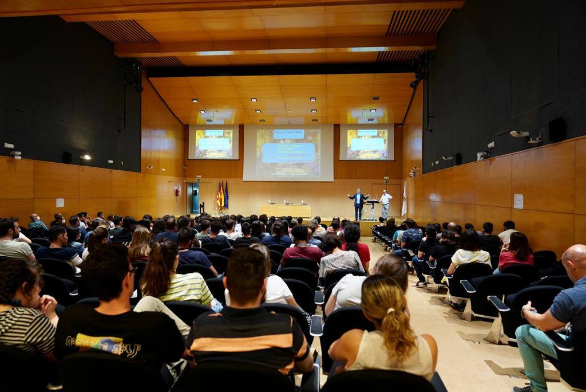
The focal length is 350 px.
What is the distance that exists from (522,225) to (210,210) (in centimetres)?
1582

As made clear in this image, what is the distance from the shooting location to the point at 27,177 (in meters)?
8.65

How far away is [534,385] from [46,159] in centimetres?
1098

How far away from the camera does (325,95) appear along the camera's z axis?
15.4 meters

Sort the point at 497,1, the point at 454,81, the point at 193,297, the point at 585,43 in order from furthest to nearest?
the point at 454,81 > the point at 497,1 > the point at 585,43 > the point at 193,297

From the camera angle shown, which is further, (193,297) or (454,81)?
(454,81)

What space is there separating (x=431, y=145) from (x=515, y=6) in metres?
6.09

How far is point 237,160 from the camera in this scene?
19.2 metres

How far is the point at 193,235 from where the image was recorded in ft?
12.8

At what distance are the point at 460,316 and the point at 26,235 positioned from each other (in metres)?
7.68

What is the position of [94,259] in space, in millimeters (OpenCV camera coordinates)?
(-939, 300, 1665)

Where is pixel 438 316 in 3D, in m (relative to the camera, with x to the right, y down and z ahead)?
(1.97, 1.63, 4.77)

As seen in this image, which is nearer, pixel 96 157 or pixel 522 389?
pixel 522 389

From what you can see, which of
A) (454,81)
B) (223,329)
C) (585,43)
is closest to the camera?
(223,329)

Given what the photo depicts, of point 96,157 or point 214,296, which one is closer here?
point 214,296

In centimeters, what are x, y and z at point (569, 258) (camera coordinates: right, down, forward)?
(185, 42, 235)

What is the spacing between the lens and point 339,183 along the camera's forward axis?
736 inches

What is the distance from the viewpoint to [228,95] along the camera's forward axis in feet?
51.4

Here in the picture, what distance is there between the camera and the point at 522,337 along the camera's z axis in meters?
2.64

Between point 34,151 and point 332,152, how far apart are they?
42.6 feet

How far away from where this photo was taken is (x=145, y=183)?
47.6 feet

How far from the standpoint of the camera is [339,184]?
18719 mm

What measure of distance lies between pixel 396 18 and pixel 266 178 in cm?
1071
